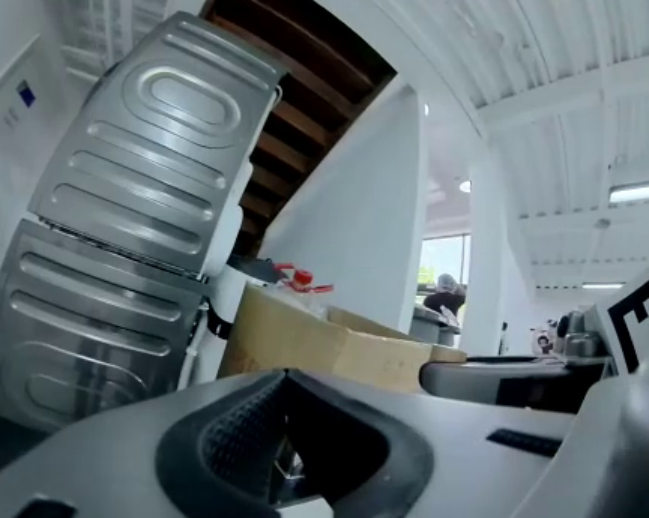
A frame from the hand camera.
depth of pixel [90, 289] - 34 cm
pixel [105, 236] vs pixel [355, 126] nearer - pixel [105, 236]
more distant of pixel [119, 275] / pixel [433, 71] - pixel [433, 71]
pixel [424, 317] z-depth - 126 cm
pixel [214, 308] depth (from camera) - 114 cm
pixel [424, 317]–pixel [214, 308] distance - 118 cm
